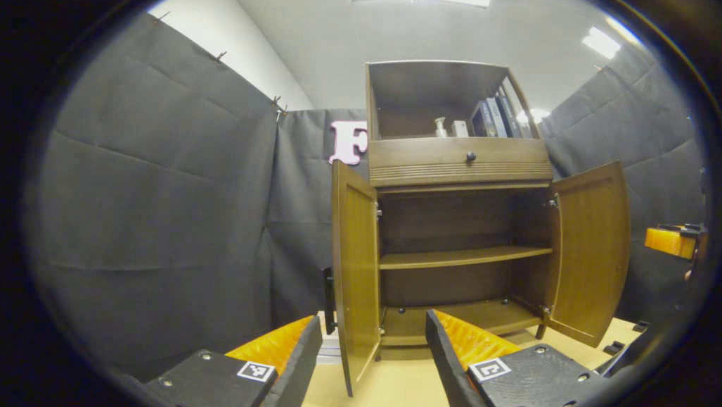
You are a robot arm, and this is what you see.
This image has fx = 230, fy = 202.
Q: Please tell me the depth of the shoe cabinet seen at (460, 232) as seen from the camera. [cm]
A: 95.3 centimeters
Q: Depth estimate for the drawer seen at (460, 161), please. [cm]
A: 62.0 centimeters
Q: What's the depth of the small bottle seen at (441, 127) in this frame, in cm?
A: 92.7 centimeters
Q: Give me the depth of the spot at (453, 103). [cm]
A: 99.3 centimeters
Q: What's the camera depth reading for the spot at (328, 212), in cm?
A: 125.8 centimeters
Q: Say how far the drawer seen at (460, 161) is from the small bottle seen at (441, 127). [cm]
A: 40.3 centimeters
